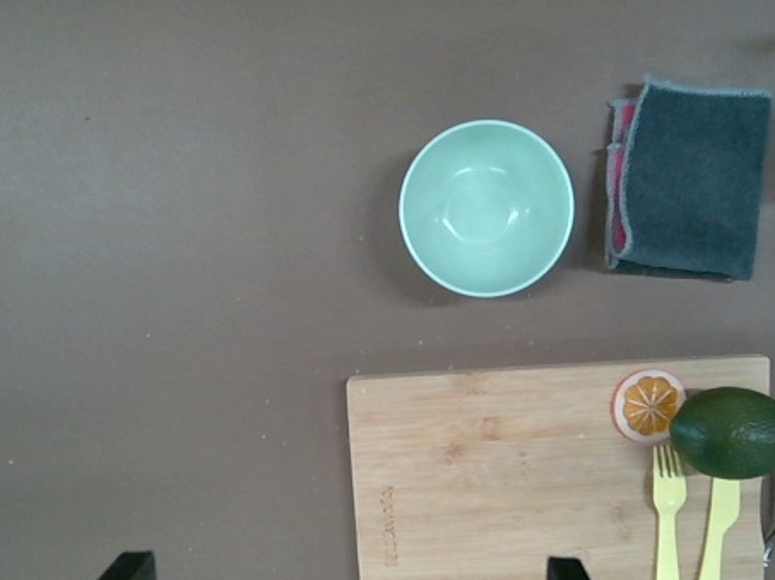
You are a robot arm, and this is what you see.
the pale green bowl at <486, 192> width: 11.8 centimeters.
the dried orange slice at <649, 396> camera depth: 50.6 centimeters.
